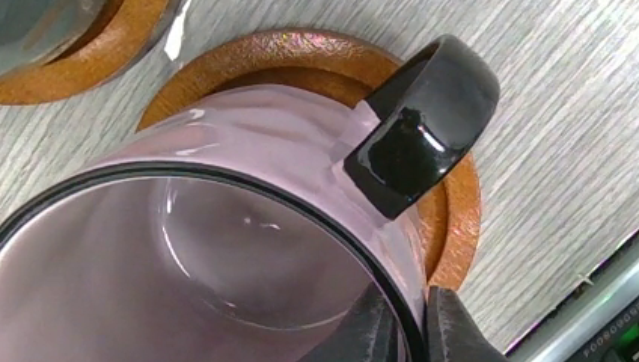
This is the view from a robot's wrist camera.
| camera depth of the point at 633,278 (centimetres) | 20.7 |
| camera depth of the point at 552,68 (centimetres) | 19.1 |
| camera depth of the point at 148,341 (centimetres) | 17.3 |
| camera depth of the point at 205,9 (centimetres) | 20.2 |
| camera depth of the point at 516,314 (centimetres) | 21.8 |
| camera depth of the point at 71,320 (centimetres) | 15.7 |
